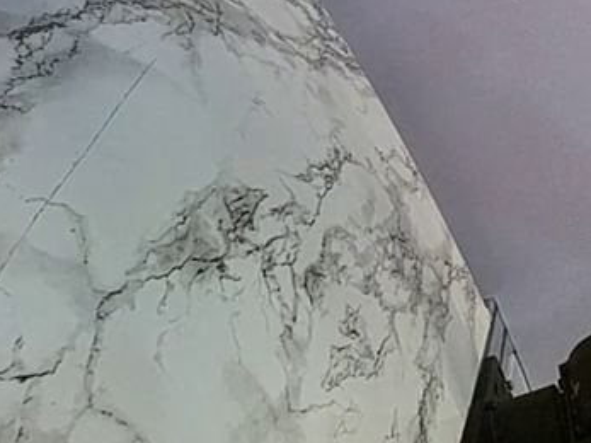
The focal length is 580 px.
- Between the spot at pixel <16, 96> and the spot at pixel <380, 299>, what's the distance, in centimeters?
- Around 24.6cm.
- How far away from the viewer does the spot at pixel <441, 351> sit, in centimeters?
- Around 40.9cm.
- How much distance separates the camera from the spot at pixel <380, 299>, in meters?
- I'd estimate 0.353m.
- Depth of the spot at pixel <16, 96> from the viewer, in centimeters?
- 17.9cm or so.
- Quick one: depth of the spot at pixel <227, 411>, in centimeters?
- About 20.2cm from the camera.
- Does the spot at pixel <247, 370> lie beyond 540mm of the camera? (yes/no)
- no
